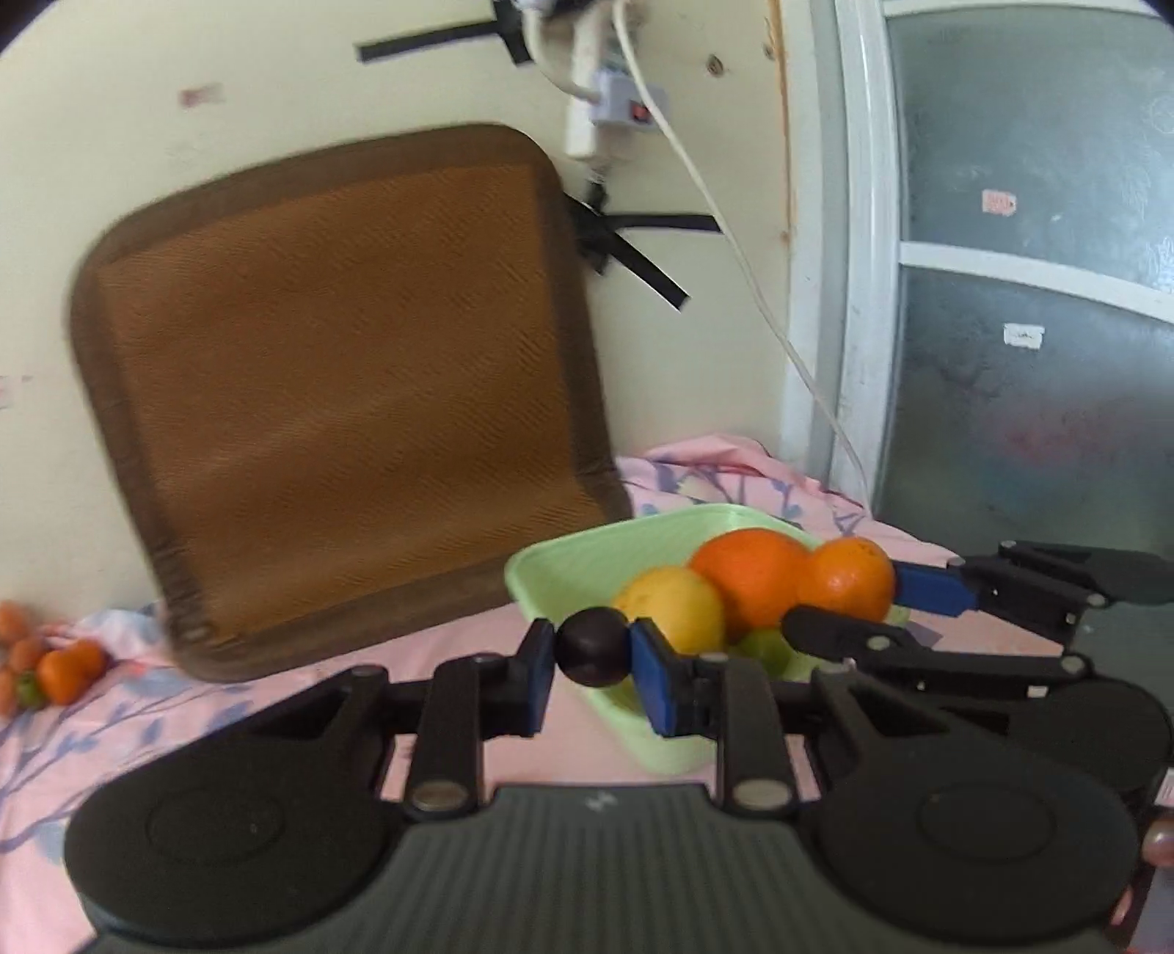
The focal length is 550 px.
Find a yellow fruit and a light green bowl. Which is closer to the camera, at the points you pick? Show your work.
Yellow fruit: pixel (674, 597), depth ≈ 24.6 cm
Light green bowl: pixel (569, 574), depth ≈ 33.0 cm
Compare the depths: 24.6 < 33.0
Closer to the camera: yellow fruit
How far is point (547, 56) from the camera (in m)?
0.328
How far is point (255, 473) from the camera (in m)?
0.327
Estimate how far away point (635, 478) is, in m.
0.481
